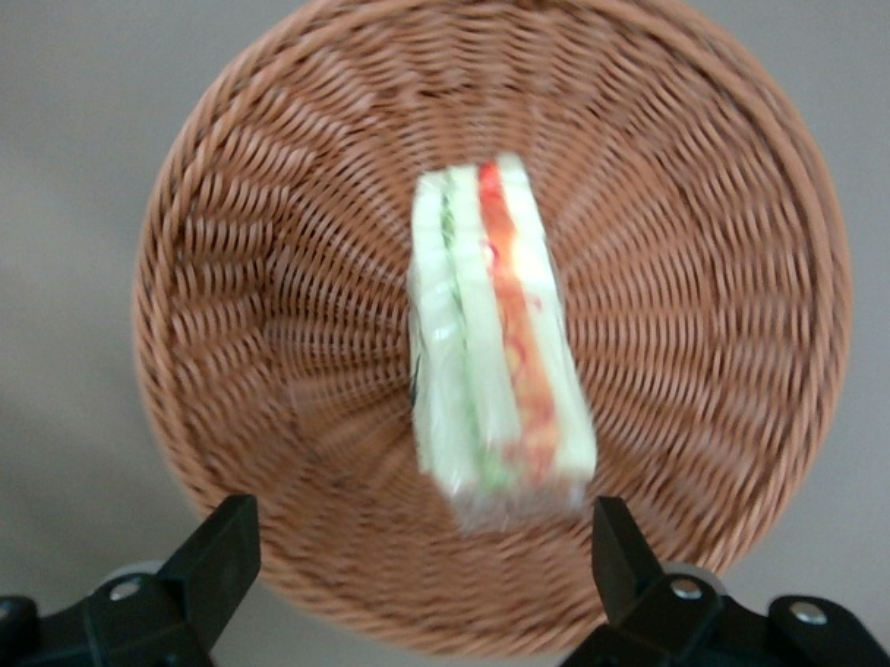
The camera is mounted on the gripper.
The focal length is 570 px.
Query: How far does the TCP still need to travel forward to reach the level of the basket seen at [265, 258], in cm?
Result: The along-axis distance from the fingertips to the basket seen at [265, 258] works out to 12 centimetres.
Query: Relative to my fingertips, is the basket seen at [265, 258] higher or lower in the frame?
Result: In the frame, the basket seen at [265, 258] appears higher than the fingertips.
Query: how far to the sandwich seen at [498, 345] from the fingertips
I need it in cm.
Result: The sandwich seen at [498, 345] is located 5 centimetres from the end effector's fingertips.
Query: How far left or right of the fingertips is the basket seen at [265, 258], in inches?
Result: To line the gripper up with the basket seen at [265, 258], it needs to move 3 inches to the left.
